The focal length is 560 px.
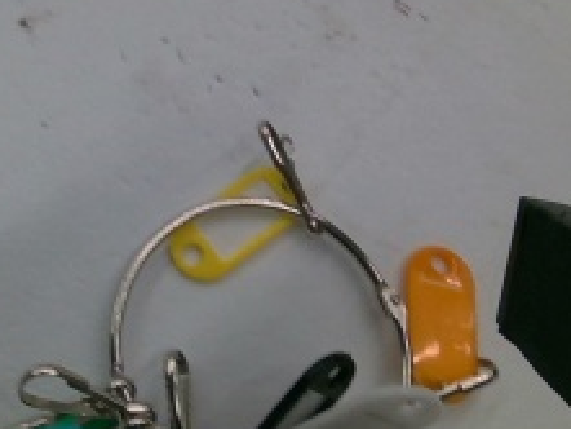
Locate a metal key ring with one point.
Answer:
[254,306]

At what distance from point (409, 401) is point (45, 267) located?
0.106 metres

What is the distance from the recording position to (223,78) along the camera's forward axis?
7.86 inches

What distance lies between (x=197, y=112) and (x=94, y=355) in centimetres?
8.8

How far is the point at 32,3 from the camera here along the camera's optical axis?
19.4 centimetres

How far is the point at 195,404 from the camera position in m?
0.159

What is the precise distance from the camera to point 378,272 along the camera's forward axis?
7.17 inches

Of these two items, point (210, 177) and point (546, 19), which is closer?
point (210, 177)

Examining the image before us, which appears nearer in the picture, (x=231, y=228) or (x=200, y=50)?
(x=231, y=228)

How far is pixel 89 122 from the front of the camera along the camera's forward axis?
18.2 cm

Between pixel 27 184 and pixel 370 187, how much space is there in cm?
11.4

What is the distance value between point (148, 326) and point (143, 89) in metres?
0.083

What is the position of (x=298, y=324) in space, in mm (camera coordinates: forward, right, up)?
(174, 3, -33)

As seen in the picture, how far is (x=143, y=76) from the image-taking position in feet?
0.633

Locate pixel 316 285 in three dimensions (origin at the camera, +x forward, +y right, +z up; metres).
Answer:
(0.180, 0.009, -0.022)

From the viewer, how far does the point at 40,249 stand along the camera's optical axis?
16.3 centimetres

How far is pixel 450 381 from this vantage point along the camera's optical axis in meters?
0.172

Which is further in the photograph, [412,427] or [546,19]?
[546,19]
